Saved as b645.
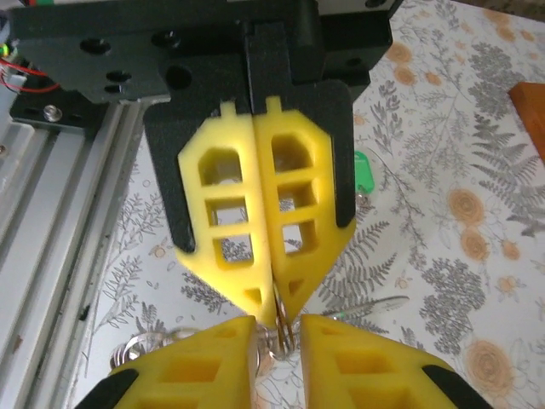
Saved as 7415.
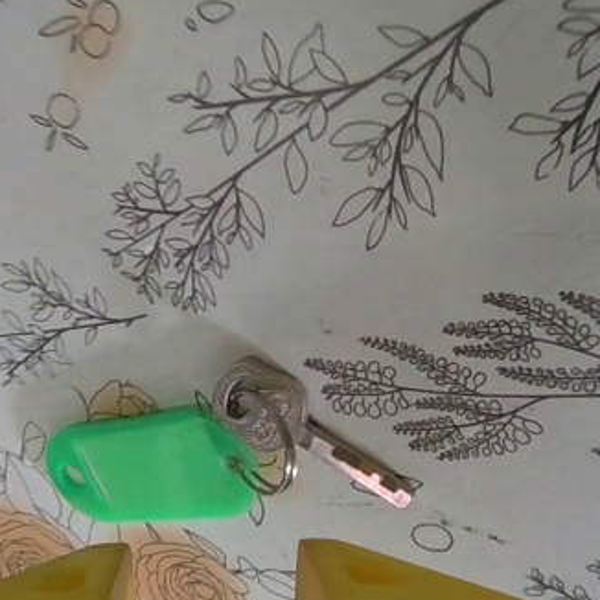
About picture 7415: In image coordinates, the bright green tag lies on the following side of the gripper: left.
